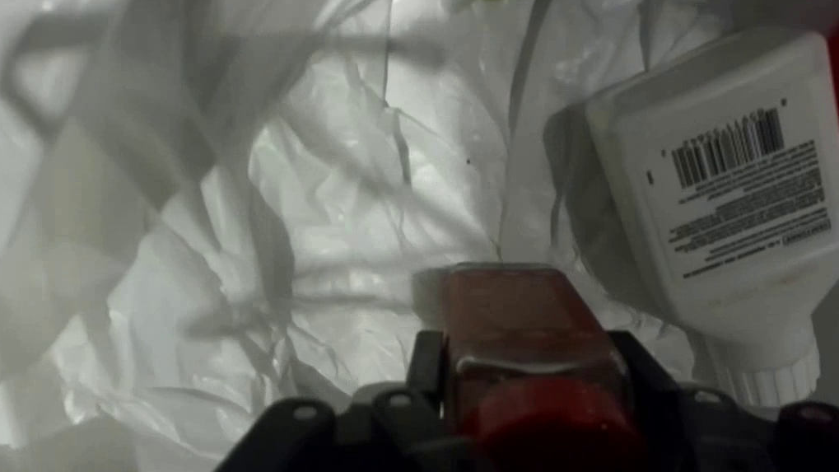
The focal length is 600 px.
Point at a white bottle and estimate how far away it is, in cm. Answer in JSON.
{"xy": [732, 174], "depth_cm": 16.3}
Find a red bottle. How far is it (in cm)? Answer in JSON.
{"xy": [514, 301], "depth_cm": 17.5}
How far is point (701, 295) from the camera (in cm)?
18.1
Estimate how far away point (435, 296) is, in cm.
21.6
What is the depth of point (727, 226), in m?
0.170
